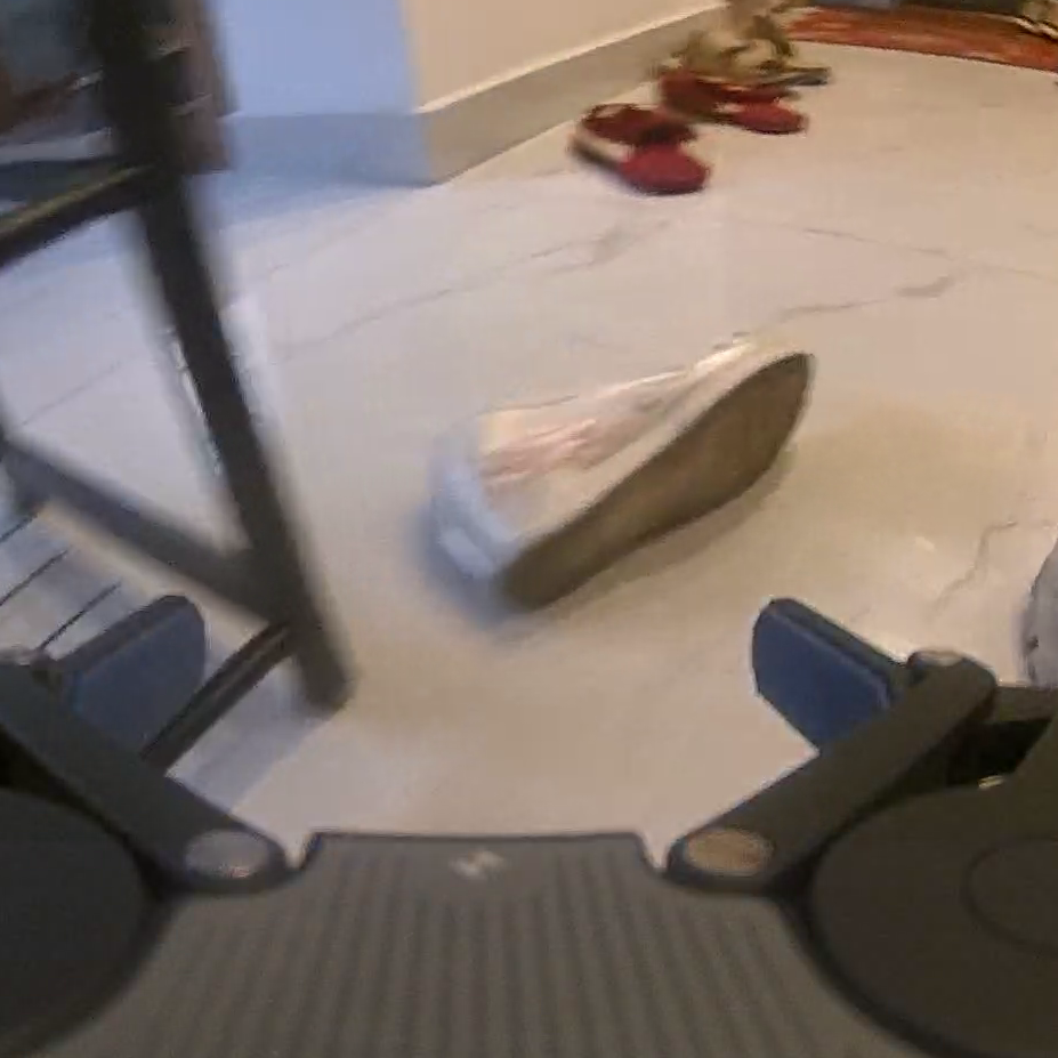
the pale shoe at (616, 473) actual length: 23.2 cm.
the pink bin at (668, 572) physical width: No pink bin in this image.
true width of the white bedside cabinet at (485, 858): Not found.
